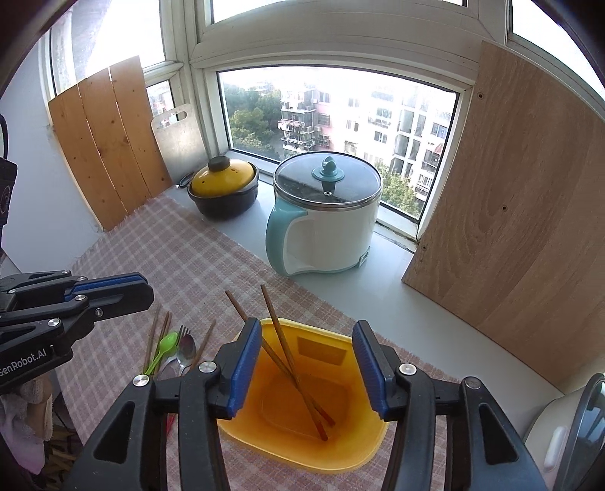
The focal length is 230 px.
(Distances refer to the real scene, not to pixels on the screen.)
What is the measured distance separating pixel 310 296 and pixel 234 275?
5.59 inches

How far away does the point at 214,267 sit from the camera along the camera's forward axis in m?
0.414

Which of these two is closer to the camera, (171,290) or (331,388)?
(331,388)

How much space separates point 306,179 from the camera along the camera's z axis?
32.9 centimetres

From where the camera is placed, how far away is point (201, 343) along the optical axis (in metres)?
0.322

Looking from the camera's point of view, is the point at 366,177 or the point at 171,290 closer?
the point at 366,177

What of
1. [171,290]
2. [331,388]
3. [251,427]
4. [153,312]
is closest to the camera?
[251,427]

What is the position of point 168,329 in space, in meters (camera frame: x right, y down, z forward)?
(-0.231, 0.112, 0.333)

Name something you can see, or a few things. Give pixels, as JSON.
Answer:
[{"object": "bright window", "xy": [340, 125]}]

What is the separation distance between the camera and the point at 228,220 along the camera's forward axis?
502mm

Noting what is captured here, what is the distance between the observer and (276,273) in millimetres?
404

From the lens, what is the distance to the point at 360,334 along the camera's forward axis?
0.103 m

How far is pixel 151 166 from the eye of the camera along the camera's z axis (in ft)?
1.737

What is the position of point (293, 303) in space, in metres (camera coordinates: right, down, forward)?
(-0.017, 0.064, 0.367)

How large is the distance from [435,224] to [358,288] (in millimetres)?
166

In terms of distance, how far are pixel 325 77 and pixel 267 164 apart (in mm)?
316

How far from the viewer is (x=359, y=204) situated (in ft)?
0.966

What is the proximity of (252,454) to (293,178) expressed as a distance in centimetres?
39.7
